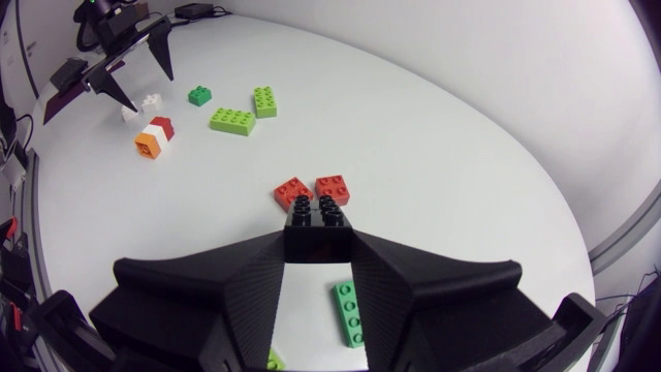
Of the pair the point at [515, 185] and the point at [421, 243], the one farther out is the point at [515, 185].
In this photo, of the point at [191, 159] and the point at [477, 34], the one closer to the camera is the point at [191, 159].
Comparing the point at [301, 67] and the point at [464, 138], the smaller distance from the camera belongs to the point at [464, 138].
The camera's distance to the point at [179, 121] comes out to 33 cm.
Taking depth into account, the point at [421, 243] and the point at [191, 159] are 31 cm apart.
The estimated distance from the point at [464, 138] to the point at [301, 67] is 38 cm.
